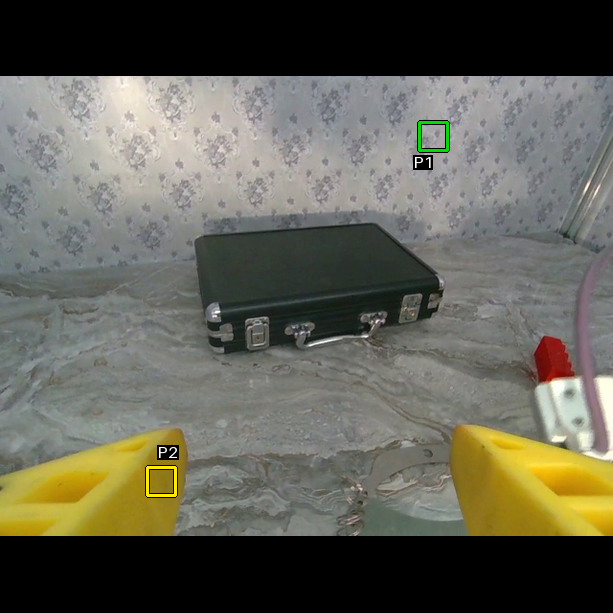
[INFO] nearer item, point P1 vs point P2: Point P2
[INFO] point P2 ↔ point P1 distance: 70.7 cm
